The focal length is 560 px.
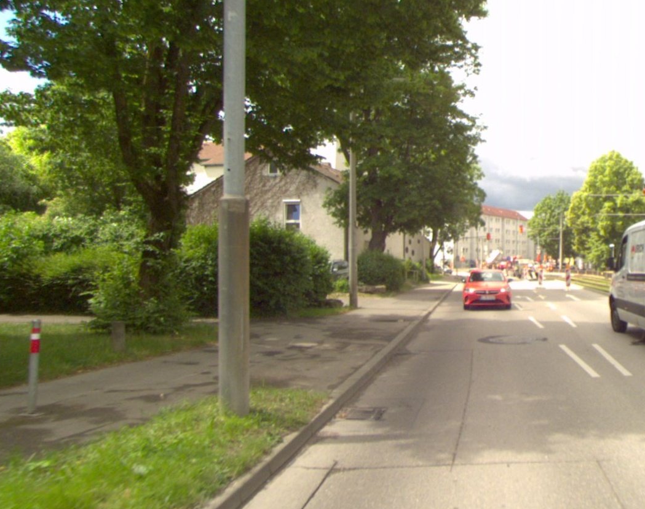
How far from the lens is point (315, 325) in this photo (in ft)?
48.8

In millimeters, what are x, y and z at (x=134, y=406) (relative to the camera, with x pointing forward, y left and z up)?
(7038, 1895, -1698)

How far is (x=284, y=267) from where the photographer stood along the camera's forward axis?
15.8 meters

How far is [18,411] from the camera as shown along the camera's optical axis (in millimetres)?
6051

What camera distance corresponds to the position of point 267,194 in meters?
36.6

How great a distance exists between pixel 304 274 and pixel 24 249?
735cm

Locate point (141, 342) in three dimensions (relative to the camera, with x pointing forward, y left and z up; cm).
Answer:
(1084, 280, -153)

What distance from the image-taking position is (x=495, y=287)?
19.4m

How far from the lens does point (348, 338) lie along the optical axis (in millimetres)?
12355

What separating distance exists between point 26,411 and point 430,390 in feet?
14.5

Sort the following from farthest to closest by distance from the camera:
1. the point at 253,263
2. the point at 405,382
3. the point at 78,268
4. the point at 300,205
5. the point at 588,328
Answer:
1. the point at 300,205
2. the point at 78,268
3. the point at 253,263
4. the point at 588,328
5. the point at 405,382

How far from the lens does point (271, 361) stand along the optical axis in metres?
9.67

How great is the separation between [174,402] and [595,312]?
13.9 meters

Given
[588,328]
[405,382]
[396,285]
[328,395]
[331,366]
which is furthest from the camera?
[396,285]

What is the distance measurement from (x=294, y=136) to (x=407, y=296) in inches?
636

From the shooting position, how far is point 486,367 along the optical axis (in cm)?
866

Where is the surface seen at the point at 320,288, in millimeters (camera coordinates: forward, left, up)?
(18806, -209, -1111)

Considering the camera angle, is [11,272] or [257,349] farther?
[11,272]

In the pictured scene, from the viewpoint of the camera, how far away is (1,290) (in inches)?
705

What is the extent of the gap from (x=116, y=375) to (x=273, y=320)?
710 centimetres

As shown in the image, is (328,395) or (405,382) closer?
(328,395)

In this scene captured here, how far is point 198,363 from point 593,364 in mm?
6223

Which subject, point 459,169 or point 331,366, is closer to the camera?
point 331,366
